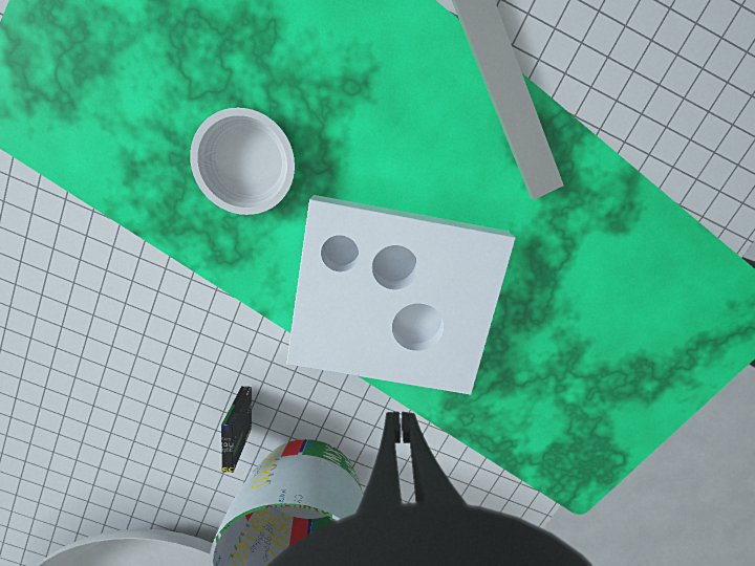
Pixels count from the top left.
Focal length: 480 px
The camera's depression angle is 71 degrees.
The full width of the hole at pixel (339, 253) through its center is 26 millimeters.
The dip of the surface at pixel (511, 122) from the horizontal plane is 1 degree.
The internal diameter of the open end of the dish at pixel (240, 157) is 58 millimeters.
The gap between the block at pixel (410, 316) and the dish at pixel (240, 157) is 15 millimeters.
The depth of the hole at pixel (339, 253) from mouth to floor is 17 millimeters.
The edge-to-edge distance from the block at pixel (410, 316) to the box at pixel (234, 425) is 46 millimeters.
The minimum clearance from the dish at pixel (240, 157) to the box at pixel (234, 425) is 143 millimeters.
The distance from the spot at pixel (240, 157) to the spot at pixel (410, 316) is 163 millimeters.
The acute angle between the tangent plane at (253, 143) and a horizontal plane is 0 degrees.
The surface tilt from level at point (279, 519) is 72 degrees.
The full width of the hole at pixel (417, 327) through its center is 37 millimeters.
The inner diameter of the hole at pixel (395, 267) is 32 millimeters.
